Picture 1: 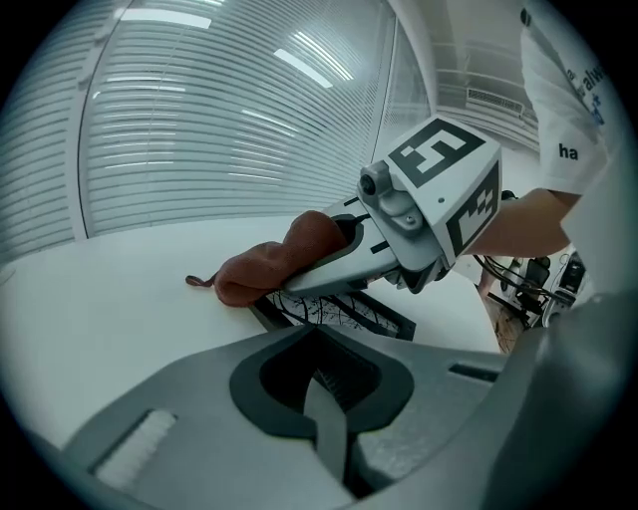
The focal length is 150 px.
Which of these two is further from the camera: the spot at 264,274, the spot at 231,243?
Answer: The spot at 231,243.
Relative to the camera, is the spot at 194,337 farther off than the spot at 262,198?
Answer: No.
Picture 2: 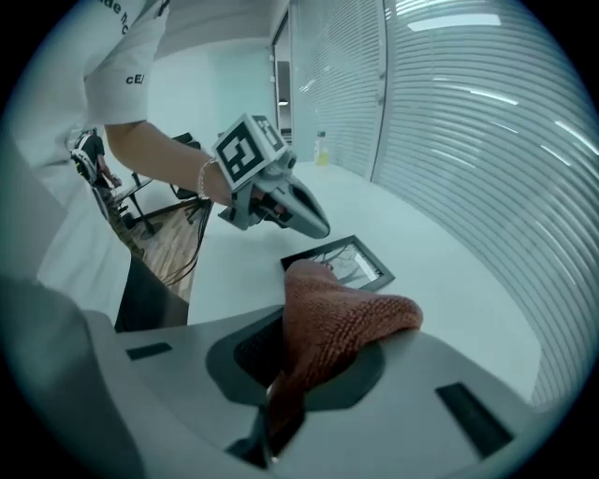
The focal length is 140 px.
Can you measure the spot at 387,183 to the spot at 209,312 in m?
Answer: About 0.685 metres.
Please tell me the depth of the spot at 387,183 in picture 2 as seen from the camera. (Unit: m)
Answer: About 0.513 metres.
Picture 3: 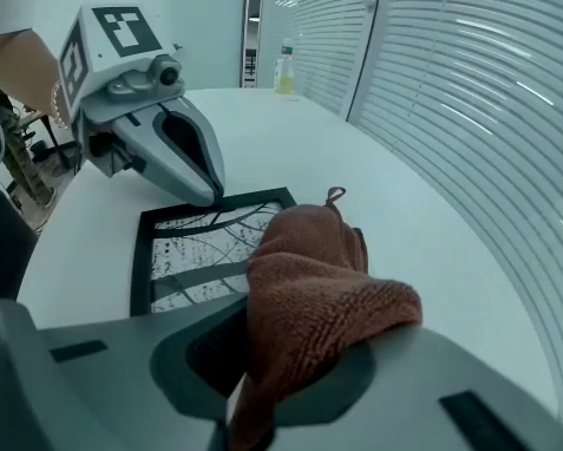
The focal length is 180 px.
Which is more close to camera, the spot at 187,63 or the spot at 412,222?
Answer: The spot at 412,222.
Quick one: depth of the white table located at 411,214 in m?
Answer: About 0.223 metres.
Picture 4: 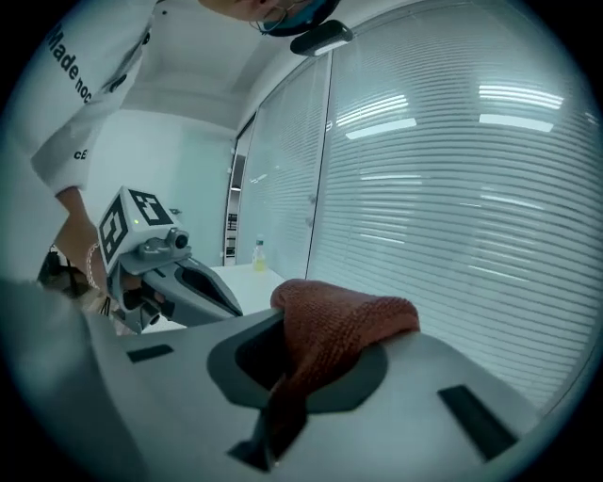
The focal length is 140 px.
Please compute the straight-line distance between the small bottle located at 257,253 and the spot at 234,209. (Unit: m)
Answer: About 1.739 metres.
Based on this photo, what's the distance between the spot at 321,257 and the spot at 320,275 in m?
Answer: About 0.081 metres.
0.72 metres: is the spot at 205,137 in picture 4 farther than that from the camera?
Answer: Yes.
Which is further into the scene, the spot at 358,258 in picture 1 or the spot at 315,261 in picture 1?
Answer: The spot at 315,261 in picture 1.
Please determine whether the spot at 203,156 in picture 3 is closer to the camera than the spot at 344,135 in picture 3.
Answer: Yes.
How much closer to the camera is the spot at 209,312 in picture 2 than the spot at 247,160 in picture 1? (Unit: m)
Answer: 0.194 metres.
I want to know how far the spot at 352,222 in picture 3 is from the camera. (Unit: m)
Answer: About 0.196 metres.
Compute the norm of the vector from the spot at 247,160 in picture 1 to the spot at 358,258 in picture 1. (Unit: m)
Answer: About 0.428 metres.
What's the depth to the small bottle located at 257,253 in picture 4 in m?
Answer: About 0.793 metres.
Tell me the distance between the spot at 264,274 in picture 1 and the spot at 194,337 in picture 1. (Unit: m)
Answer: About 0.096 metres.
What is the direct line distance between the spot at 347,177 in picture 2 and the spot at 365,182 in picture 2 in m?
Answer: About 0.088 metres.
